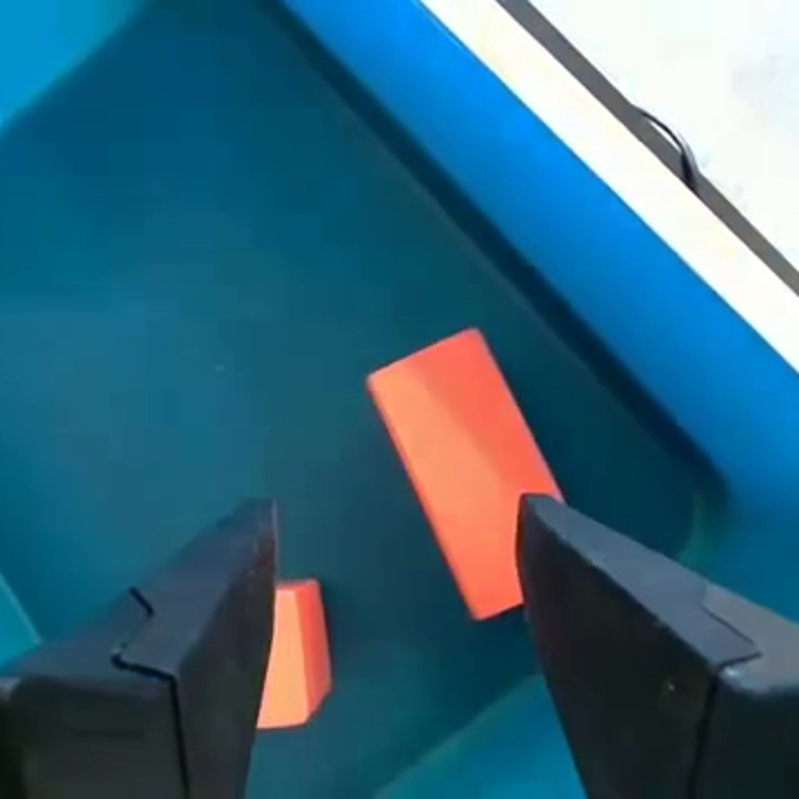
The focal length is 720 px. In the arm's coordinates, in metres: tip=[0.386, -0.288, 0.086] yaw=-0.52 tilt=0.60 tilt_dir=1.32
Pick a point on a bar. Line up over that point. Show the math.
Bar: pixel (462, 467)
Where the gripper would land: (430, 542)
Gap right in the picture ~ 0.009 m
Gap up in the picture ~ 0.015 m
Picture right, in the arm's axes = (cos(yaw), sin(yaw)) = (cos(-0.52), sin(-0.52)) = (0.868, -0.497)
Picture up, in the arm's axes = (-sin(yaw), cos(yaw)) = (0.497, 0.868)
Move = gap right * picture right + gap up * picture up = 0.009 * (0.868, -0.497) + 0.015 * (0.497, 0.868) = (0.015, 0.009) m
Target = tip + move = (0.386, -0.288) + (0.015, 0.009) = (0.401, -0.279) m
Length of the move = sqrt(0.015**2 + 0.009**2) = 0.017 m
Lined up before the move (within 0.02 m)? 0.017 < 0.02, so yes
